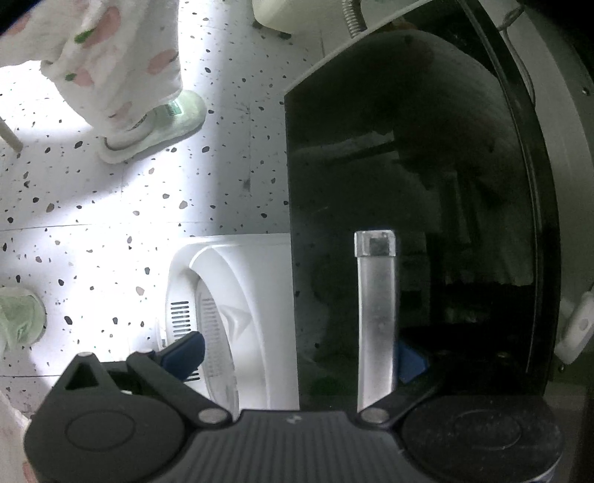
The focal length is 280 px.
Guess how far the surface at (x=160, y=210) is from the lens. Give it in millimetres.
around 545 millimetres
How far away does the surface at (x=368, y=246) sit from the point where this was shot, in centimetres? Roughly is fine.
around 10 centimetres
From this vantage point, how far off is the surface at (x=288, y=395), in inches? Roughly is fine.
around 11 inches
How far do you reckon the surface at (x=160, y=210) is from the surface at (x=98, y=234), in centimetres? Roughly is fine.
around 15 centimetres
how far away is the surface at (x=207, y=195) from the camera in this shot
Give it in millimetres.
around 604 millimetres
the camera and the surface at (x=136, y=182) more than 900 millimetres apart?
nope
